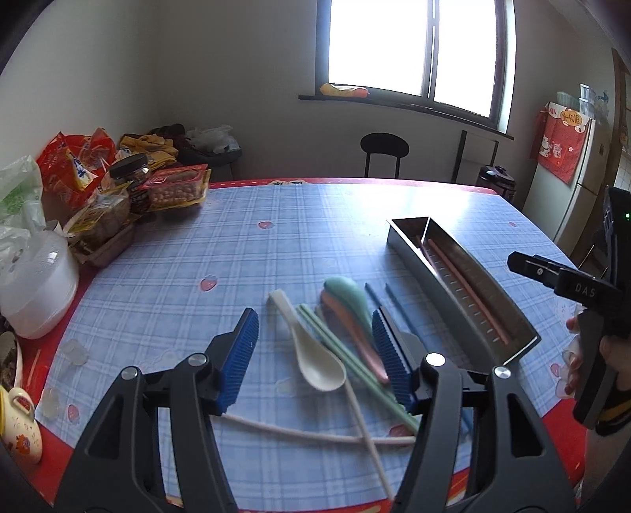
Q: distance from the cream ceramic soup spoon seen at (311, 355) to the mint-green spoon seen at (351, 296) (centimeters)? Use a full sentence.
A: The distance from the cream ceramic soup spoon seen at (311, 355) to the mint-green spoon seen at (351, 296) is 7.9 cm.
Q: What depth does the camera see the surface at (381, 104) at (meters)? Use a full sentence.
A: Along the camera's viewing axis, the surface at (381, 104) is 1.103 m out.
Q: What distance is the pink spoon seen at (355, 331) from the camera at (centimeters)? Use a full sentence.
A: The distance between the lens and the pink spoon seen at (355, 331) is 25.1 cm.
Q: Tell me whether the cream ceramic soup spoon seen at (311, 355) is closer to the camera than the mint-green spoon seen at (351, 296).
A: Yes
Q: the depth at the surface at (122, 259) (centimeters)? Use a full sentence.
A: The range from the camera to the surface at (122, 259) is 33.5 cm.
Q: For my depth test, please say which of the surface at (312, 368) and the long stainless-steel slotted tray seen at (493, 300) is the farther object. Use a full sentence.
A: When the surface at (312, 368) and the long stainless-steel slotted tray seen at (493, 300) are compared by camera distance, the farther is the long stainless-steel slotted tray seen at (493, 300).
